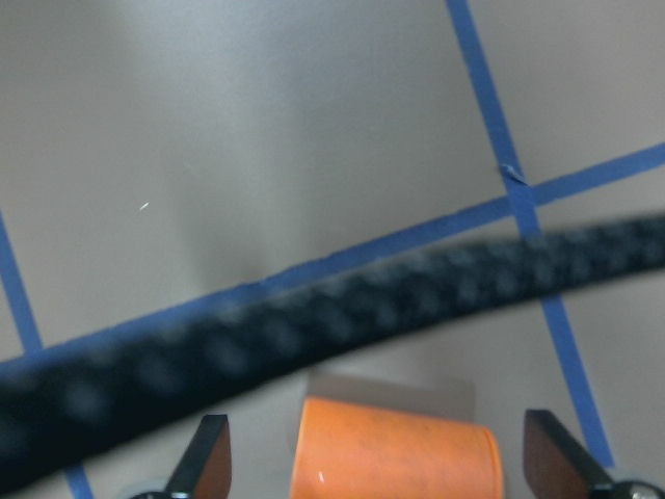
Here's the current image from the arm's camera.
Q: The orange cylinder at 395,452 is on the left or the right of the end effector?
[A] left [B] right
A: [B] right
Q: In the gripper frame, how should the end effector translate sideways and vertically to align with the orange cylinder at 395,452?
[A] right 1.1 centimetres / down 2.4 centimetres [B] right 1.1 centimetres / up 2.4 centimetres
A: [A] right 1.1 centimetres / down 2.4 centimetres
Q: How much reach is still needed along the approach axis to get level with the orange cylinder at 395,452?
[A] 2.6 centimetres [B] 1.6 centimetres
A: [A] 2.6 centimetres
